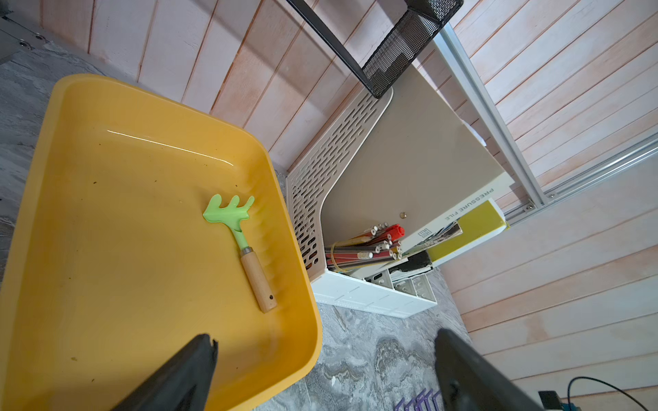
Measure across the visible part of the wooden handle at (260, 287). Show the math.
Real span ≈ 8.5 cm
Edge pixels: (244, 249), (270, 309)
Apparent span = √((270 - 244)² + (309 - 249)²) = 65 px
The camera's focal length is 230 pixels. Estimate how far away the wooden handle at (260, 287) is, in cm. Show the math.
Distance from the camera = focal length × real span / apparent span = 230 × 8.5 / 65 = 30.1 cm
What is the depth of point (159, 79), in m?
0.408
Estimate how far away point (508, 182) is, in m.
0.232
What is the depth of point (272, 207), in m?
0.363
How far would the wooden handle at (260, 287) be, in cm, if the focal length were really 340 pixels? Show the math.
Distance from the camera = focal length × real span / apparent span = 340 × 8.5 / 65 = 44.5 cm
